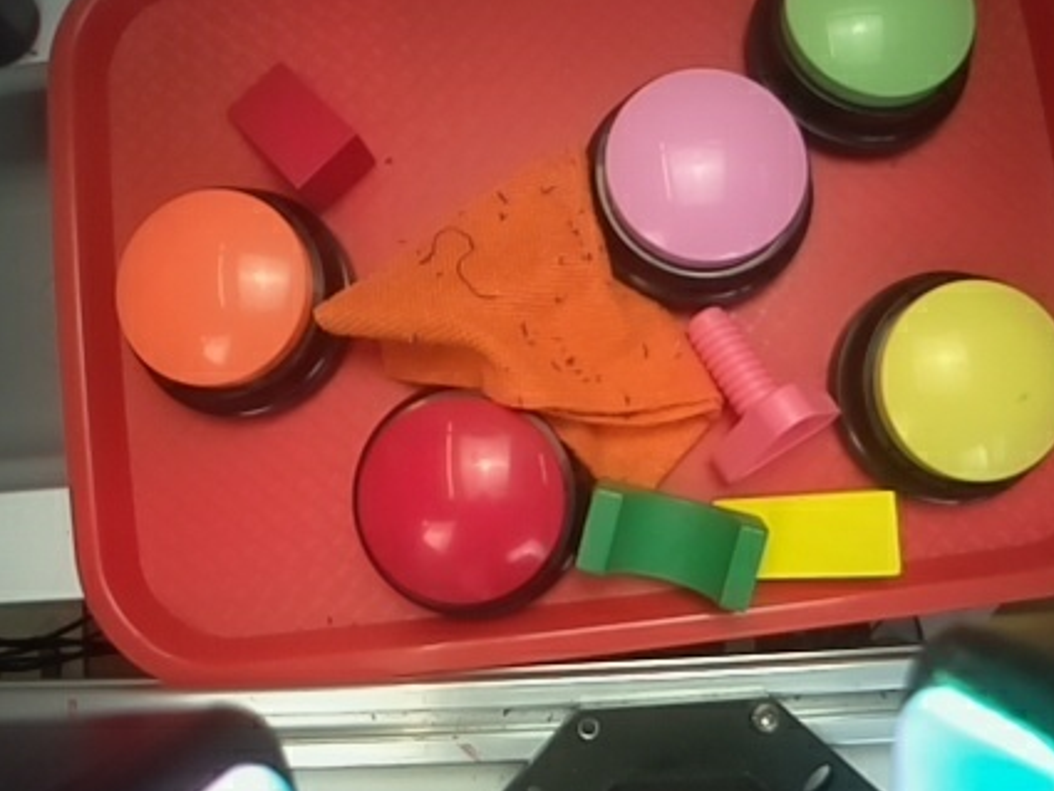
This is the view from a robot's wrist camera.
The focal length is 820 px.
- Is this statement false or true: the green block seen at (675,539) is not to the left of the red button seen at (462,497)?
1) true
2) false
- 1
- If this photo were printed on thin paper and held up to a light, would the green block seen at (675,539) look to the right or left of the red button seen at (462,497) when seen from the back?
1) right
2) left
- 2
